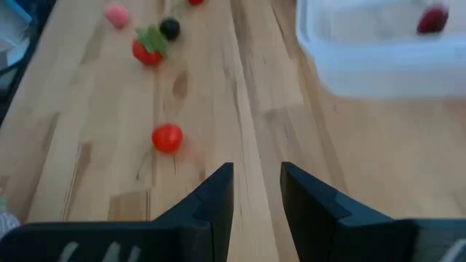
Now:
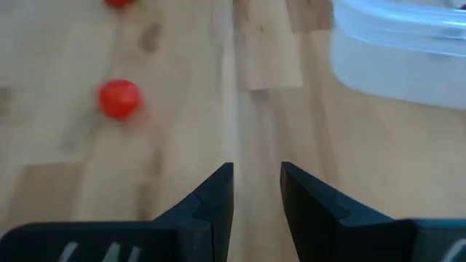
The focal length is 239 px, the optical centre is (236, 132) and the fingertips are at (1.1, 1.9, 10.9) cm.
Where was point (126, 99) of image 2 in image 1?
[173, 137]
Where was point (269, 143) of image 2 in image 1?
[282, 153]
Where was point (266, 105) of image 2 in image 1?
[277, 123]
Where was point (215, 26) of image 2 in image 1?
[227, 66]
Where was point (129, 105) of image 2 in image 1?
[176, 142]
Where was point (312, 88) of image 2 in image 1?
[311, 101]
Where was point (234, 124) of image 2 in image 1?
[254, 142]
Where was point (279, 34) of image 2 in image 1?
[279, 62]
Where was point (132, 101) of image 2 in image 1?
[177, 138]
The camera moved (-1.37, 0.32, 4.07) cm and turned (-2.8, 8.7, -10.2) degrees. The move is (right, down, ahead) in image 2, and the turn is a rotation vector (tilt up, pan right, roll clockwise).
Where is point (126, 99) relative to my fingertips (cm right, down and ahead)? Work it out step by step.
Match in image 1: (173, 137)
Lens distortion: small, but the shift is too small to rely on once the turn is undone
Estimated depth ≈ 13.9 cm
Right of the camera = (x − centre x) × depth / focal length = (126 − 236) × 13.9 / 239 = -6.4 cm
Down from the camera = (y − centre y) × depth / focal length = (99 − 132) × 13.9 / 239 = -1.9 cm
Offset = (right, down, depth) − fingertips = (-6.4, -1.9, 13.9) − (1.1, 1.9, 10.9) = (-7.5, -3.8, 3.0) cm
If I closed now, would that point be between the fingertips? no
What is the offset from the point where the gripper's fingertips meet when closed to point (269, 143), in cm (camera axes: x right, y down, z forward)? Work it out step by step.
Match in image 1: (282, 153)
Lens distortion: small
Corrected for the turn = (282, 153) rotated by (2.8, -8.7, 10.2) degrees = (242, 146)
Shift in x = 242 − 269 = -27 px
Pixels from centre = 242 − 236 = 6 px
Depth = (focal length × move right − pixels from centre × move ahead) / shift = (239 × (-1.37) − 6 × 4.07) / (-27) = (-327.43 − 24.42) / (-27) = -351.85 / (-27) = 13.0 cm
Right of the camera = (x − centre x) × depth / focal length = (269 − 236) × 13.0 / 239 = 1.8 cm
Down from the camera = (y − centre y) × depth / focal length = (143 − 132) × 13.0 / 239 = 0.6 cm
Offset = (right, down, depth) − fingertips = (1.8, 0.6, 13.0) − (1.1, 1.9, 10.9) = (0.7, -1.3, 2.1) cm
If I closed now, would that point be between the fingertips? no
